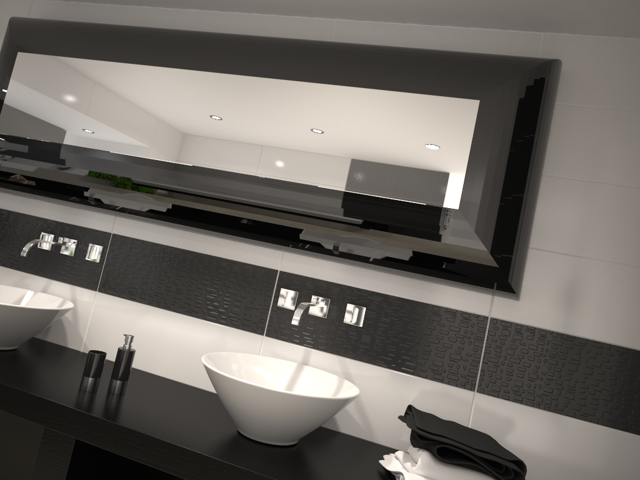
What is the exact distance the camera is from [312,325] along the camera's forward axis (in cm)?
224

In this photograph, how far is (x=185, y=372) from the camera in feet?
7.77

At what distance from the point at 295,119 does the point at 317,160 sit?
0.19 metres

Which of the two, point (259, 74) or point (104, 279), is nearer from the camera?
point (259, 74)

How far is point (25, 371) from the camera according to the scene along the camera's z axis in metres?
2.03

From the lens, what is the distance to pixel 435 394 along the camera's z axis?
2.07 meters

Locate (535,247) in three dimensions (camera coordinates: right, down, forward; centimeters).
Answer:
(80, 9, 205)

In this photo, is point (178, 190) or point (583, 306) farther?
point (178, 190)

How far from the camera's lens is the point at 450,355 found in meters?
2.07

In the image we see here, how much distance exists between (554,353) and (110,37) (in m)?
2.24

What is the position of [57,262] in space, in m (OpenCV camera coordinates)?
(-1.25, 0.19, 2.65)

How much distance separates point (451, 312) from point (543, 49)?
1.08 meters

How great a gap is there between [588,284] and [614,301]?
0.10 meters

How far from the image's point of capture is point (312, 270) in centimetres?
228

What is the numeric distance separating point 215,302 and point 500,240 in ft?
3.97

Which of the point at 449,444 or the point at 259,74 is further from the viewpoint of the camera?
the point at 259,74

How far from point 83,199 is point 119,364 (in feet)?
2.74

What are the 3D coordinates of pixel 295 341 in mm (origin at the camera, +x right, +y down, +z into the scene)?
(-98, 487, 2253)

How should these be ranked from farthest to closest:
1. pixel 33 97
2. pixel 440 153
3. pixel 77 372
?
pixel 33 97
pixel 77 372
pixel 440 153

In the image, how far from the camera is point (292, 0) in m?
2.35

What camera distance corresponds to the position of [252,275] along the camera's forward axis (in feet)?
7.72

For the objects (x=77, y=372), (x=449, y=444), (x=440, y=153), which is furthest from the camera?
(x=77, y=372)

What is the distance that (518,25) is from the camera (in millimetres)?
2154
